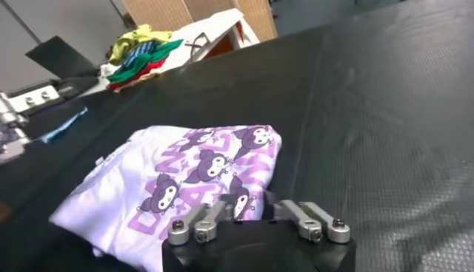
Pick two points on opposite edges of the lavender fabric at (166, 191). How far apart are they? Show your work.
Physical span ~ 23.9 cm
Edge pixels: (82, 237), (275, 133)
Span in the image = sqrt((275 - 82)**2 + (237 - 133)**2) = 219 px
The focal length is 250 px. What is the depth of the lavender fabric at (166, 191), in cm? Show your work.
Depth = focal length * physical span / span in the image = 250 * 23.9 / 219 = 27.3 cm
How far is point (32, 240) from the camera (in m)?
0.380
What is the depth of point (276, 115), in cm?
34.5
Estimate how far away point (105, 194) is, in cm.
27.9
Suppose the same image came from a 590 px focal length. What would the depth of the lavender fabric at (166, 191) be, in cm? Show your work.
Depth = focal length * physical span / span in the image = 590 * 23.9 / 219 = 64.4 cm
